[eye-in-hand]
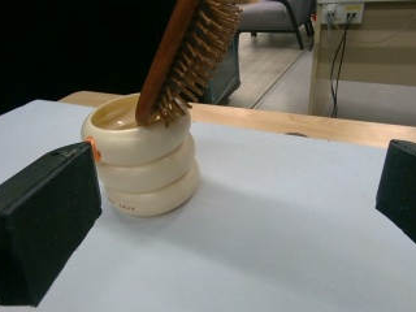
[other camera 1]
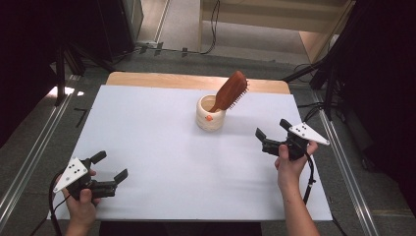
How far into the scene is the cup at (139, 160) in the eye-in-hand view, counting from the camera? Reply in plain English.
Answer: I'd say 24.7 cm.
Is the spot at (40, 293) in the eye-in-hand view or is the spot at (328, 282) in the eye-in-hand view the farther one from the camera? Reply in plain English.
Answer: The spot at (328, 282) in the eye-in-hand view is the more distant one.
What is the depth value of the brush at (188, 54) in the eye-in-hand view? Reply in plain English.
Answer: Its depth is about 19.7 cm.
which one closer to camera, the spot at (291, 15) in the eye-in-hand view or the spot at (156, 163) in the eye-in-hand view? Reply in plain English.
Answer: The spot at (156, 163) in the eye-in-hand view is in front.
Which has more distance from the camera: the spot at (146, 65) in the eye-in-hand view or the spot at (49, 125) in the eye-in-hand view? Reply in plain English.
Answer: Farther: the spot at (146, 65) in the eye-in-hand view
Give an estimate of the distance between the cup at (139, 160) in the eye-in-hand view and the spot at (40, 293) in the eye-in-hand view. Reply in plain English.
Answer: Straight line: 18.5 cm.
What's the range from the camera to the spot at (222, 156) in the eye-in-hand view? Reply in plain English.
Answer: Looks like 36.4 cm.
